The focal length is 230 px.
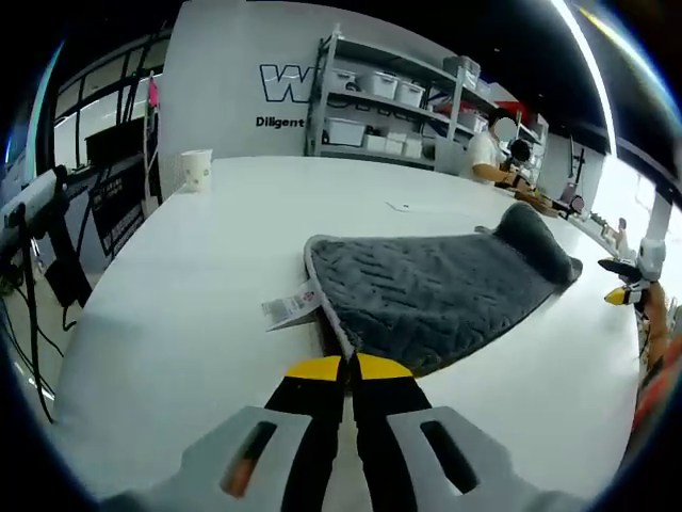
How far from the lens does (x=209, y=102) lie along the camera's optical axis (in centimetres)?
161.6

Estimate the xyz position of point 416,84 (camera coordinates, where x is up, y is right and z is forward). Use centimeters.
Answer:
(228.4, 95.3, 227.5)

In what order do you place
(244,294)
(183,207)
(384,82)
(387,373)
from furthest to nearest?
(384,82) > (183,207) > (244,294) > (387,373)

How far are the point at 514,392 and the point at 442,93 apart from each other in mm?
3586

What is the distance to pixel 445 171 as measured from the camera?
1596mm

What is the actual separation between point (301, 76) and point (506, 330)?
2.734m

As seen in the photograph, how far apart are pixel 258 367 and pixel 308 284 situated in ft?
0.283

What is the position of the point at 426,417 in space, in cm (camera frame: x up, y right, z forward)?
(-5.6, 2.9, 6.0)

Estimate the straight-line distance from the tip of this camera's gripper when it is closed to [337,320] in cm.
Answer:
2.3

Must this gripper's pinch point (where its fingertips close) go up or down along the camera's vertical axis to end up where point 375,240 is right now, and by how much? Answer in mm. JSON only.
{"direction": "up", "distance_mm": 67}

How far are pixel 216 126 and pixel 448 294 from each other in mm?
2580

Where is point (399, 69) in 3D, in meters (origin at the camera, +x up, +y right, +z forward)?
(2.287, 0.668, 2.025)

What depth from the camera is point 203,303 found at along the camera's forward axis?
0.158m

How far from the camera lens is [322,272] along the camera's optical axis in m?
0.195

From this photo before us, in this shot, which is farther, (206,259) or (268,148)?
(268,148)

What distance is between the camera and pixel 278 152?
2.287m

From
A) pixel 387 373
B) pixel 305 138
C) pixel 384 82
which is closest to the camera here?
pixel 387 373

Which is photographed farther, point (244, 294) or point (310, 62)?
point (310, 62)

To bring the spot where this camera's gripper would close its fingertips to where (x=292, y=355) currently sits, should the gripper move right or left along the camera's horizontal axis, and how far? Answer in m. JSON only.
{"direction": "left", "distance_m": 0.032}

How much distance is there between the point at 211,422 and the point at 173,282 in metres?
0.143

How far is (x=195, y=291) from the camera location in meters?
0.167

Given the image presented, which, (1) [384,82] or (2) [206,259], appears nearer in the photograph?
(2) [206,259]

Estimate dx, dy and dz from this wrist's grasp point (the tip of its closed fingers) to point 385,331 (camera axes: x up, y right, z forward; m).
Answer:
(-0.001, 0.030, 0.022)

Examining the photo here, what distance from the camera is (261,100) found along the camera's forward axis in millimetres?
1885

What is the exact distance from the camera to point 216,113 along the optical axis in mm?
1732

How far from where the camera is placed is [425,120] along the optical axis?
2.586 metres

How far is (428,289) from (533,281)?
0.632 ft
